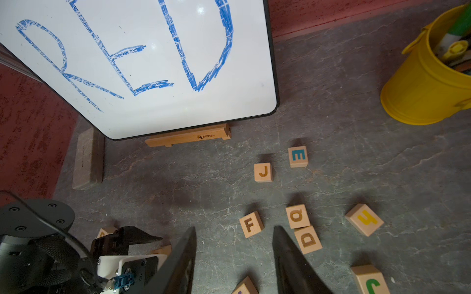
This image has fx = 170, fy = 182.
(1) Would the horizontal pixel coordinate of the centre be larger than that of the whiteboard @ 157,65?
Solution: yes
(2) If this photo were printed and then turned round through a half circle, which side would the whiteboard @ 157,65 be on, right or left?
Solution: right
